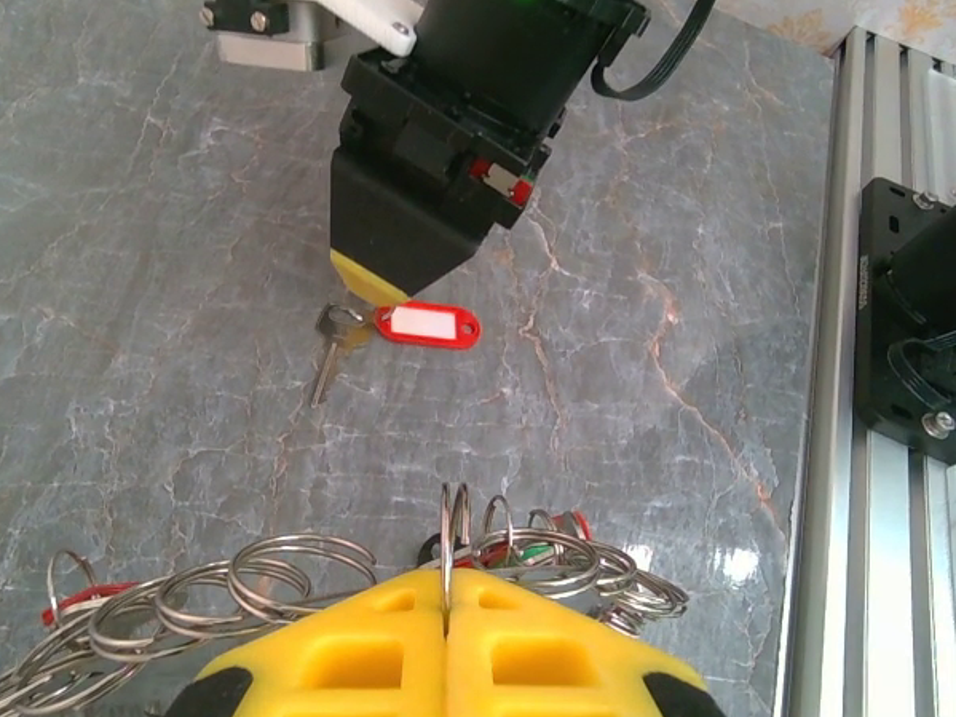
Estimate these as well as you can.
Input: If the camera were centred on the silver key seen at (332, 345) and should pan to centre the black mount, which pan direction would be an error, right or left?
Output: Left
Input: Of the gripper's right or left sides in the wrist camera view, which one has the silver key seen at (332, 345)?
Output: Left
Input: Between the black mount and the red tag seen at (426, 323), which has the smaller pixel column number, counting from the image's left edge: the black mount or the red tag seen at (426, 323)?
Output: The red tag
